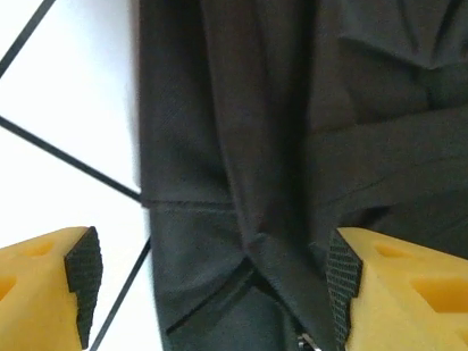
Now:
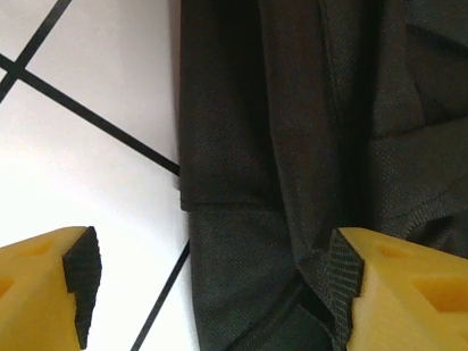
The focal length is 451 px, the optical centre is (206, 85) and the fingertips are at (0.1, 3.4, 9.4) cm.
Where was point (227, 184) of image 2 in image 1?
[182, 184]
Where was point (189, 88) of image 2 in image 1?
[148, 98]
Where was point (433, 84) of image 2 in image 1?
[365, 89]
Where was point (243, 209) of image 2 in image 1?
[196, 207]
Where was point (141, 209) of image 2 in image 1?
[100, 222]
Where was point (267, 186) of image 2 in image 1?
[215, 187]
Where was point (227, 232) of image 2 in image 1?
[183, 226]
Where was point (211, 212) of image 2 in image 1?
[168, 210]
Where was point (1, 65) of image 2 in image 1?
out of view
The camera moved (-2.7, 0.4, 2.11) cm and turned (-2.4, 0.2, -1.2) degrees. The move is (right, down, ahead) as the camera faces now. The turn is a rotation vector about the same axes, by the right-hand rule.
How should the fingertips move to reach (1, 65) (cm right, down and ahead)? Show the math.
In image 1: out of view, so can't triangulate
Depth ≈ 14.9 cm
Right of the camera = (x − centre x) × depth ÷ focal length = (1 − 206) × 14.9 ÷ 451 = -6.8 cm
Down from the camera = (y − centre y) × depth ÷ focal length = (65 − 85) × 14.9 ÷ 451 = -0.7 cm
From the fingertips = (right, down, depth) − fingertips = (-6.8, -0.7, 14.9) − (0.1, 3.4, 9.4) = (-6.9, -4.1, 5.5) cm
If I closed now, would that point be between the fingertips? no
